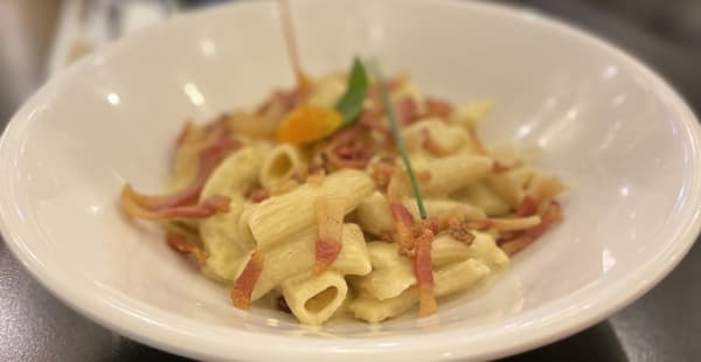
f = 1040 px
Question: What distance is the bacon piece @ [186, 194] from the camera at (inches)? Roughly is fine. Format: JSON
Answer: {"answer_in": 16}

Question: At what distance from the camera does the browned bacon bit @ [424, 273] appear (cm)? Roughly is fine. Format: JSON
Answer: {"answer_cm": 35}

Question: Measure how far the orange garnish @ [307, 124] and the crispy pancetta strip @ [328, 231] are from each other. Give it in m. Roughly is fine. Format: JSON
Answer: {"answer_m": 0.08}

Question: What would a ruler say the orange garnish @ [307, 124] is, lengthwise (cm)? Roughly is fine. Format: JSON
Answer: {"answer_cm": 3}

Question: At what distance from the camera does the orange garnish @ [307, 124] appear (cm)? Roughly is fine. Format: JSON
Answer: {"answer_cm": 42}

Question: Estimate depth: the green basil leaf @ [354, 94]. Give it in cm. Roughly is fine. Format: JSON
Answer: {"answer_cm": 44}

